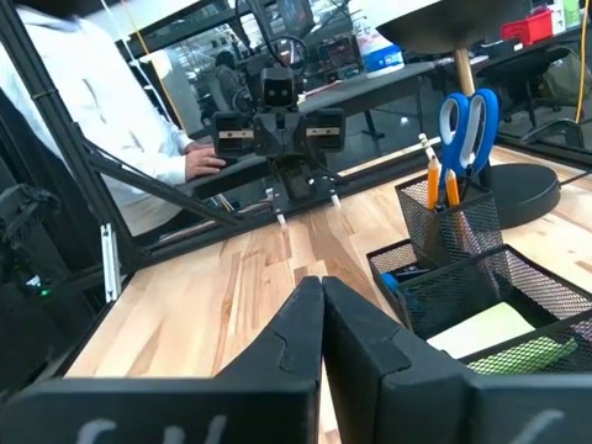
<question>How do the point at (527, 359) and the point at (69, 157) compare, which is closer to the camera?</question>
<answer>point at (527, 359)</answer>
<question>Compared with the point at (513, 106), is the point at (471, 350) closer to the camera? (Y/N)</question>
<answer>Y</answer>
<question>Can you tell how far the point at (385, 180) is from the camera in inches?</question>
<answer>29.6</answer>
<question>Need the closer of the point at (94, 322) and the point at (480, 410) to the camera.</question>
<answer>point at (480, 410)</answer>
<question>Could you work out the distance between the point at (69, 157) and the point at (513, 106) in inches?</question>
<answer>141.4</answer>
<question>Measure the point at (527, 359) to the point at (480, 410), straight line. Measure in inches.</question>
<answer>10.7</answer>
